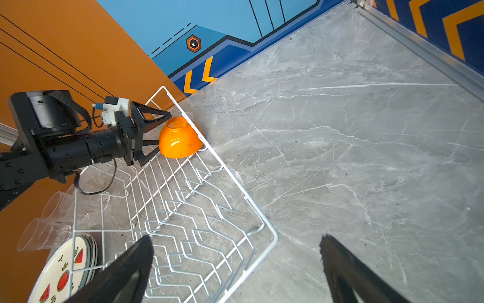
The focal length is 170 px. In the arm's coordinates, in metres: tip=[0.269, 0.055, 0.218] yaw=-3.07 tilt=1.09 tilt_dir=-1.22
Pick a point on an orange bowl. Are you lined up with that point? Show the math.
Orange bowl: at (180, 143)
Spot straight below the gripper: (300, 253)
Gap right in the image ≈ -0.230 m
Gap up in the image ≈ 0.221 m
Image right, in the arm's axes = (cos(yaw), sin(yaw)) = (cos(-3.07), sin(-3.07)) = (-0.997, -0.072)
Image up, in the arm's axes = (-sin(yaw), cos(yaw)) = (0.072, -0.997)
Move = gap right * image right + gap up * image up = -0.230 * (-0.997, -0.072) + 0.221 * (0.072, -0.997) = (0.245, -0.204) m
Goal = tip + move = (0.269, 0.055) + (0.245, -0.204) = (0.514, -0.149) m
Distance to move = sqrt(0.245^2 + (-0.204)^2) = 0.319 m
Lined up (within 0.02 m)? 0.319 >= 0.02, so no
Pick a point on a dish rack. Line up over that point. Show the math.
Dish rack: at (184, 201)
Spot straight below the gripper: (300, 253)
Gap right in the image ≈ -0.237 m
Gap up in the image ≈ 0.102 m
Image right, in the arm's axes = (cos(yaw), sin(yaw)) = (cos(-3.07), sin(-3.07)) = (-0.997, -0.072)
Image up, in the arm's axes = (-sin(yaw), cos(yaw)) = (0.072, -0.997)
Move = gap right * image right + gap up * image up = -0.237 * (-0.997, -0.072) + 0.102 * (0.072, -0.997) = (0.244, -0.085) m
Goal = tip + move = (0.269, 0.055) + (0.244, -0.085) = (0.513, -0.030) m
Distance to move = sqrt(0.244^2 + (-0.085)^2) = 0.258 m
Lined up before the move (within 0.02 m)? 0.258 >= 0.02, so no
